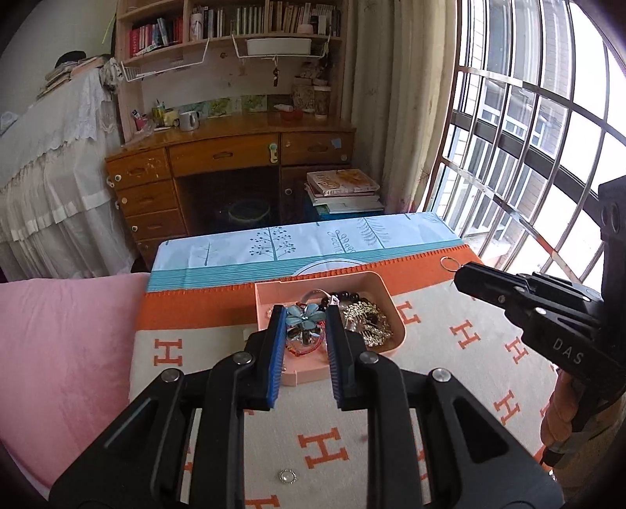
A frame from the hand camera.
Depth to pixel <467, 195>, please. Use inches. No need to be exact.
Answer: about 30 in
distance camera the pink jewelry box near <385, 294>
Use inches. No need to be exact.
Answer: about 12 in
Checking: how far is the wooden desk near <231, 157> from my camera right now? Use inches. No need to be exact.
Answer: about 37 in
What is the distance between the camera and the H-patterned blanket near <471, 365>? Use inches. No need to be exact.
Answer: about 10 in
